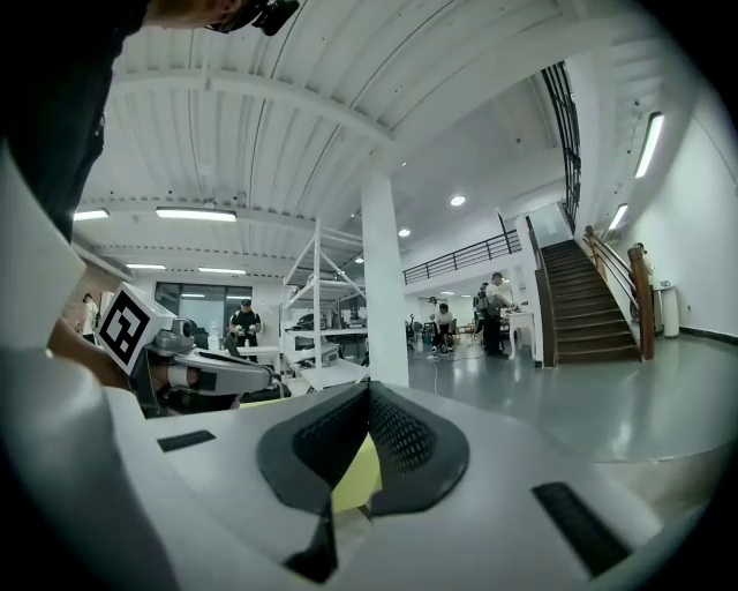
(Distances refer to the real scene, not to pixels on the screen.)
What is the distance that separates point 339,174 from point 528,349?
445.6 centimetres

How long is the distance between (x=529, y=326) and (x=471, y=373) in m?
1.252

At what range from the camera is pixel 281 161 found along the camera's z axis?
160.3 cm

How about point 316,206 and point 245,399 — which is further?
point 316,206

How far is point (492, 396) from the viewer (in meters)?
1.313

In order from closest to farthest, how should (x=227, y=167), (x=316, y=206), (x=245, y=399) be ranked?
1. (x=245, y=399)
2. (x=227, y=167)
3. (x=316, y=206)

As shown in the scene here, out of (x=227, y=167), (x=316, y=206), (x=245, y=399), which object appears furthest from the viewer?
(x=316, y=206)

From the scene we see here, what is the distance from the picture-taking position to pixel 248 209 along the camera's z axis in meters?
2.284

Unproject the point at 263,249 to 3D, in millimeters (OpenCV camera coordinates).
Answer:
(-2571, -1130, 3794)

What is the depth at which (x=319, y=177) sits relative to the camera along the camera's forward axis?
195.7 cm

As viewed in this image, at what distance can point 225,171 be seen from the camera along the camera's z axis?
1.506 meters

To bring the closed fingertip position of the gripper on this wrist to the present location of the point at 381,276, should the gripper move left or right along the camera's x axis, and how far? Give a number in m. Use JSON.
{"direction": "right", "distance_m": 0.103}

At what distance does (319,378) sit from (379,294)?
2.616 feet

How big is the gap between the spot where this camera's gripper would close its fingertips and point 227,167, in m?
2.710

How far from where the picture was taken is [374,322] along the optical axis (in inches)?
56.61

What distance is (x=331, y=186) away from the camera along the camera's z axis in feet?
7.043

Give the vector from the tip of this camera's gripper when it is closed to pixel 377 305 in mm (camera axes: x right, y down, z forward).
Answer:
(73, 19, 1308)

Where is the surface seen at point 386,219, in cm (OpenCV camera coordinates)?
(16.5, -72.9, 158.0)

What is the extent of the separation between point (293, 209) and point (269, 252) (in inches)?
75.97

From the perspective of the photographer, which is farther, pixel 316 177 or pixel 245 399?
pixel 316 177

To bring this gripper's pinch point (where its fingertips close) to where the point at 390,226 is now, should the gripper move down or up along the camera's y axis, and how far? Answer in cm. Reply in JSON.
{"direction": "up", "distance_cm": 71.3}

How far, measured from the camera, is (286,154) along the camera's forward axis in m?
1.523

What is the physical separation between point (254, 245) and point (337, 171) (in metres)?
2.778

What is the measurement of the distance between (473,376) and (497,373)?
0.351 meters

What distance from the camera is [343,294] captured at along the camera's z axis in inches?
81.08

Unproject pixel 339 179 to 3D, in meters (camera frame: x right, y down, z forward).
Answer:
(-0.393, -1.540, 2.036)

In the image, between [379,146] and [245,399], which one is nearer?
[245,399]
